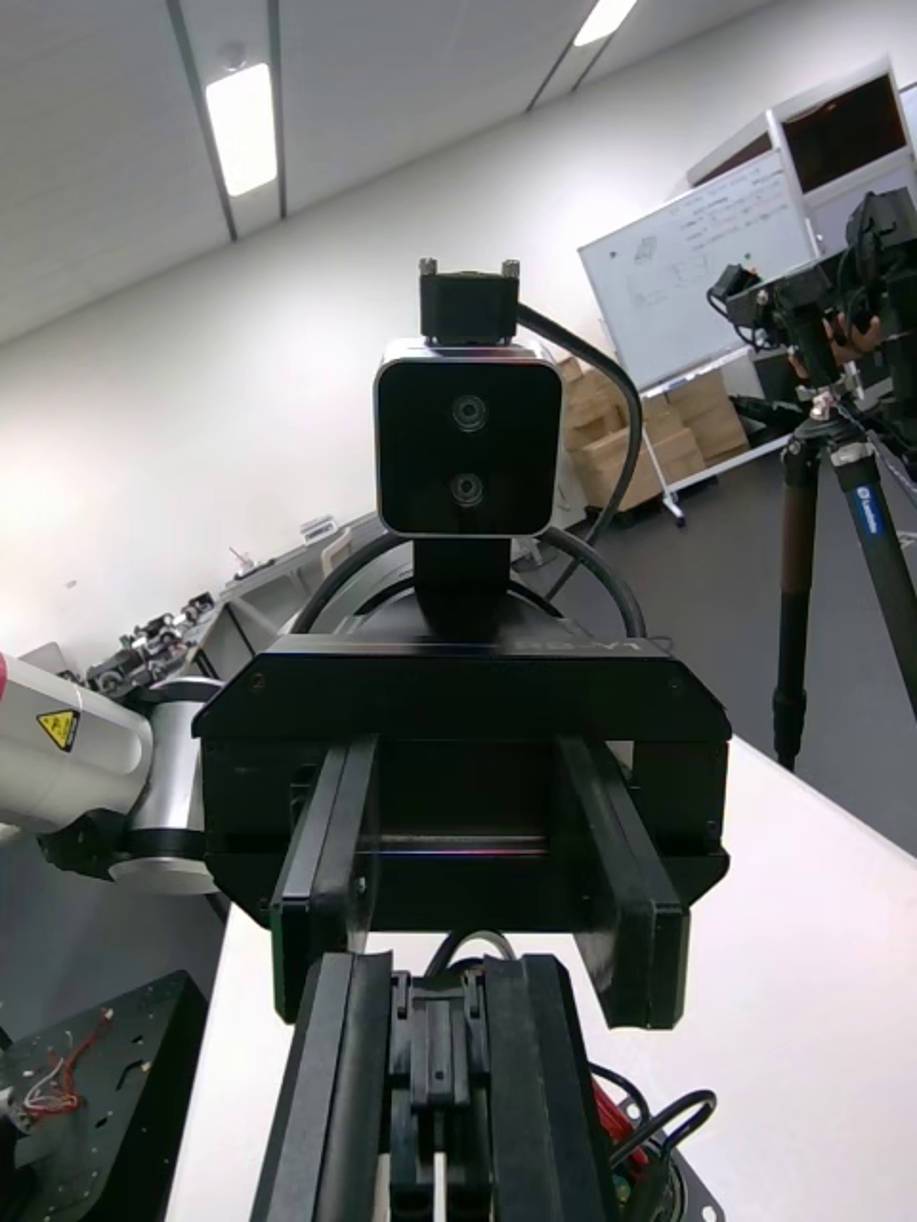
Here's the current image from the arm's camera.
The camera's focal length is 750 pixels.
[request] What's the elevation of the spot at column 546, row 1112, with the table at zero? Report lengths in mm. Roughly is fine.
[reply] 453
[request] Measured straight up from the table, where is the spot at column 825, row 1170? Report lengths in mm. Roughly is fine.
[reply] 0
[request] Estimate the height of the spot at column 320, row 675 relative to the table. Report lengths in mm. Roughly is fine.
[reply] 482
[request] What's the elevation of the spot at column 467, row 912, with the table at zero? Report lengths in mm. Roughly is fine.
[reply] 422
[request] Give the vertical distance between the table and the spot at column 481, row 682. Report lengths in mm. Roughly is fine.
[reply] 466
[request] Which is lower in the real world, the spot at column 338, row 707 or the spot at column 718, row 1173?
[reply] spot at column 718, row 1173
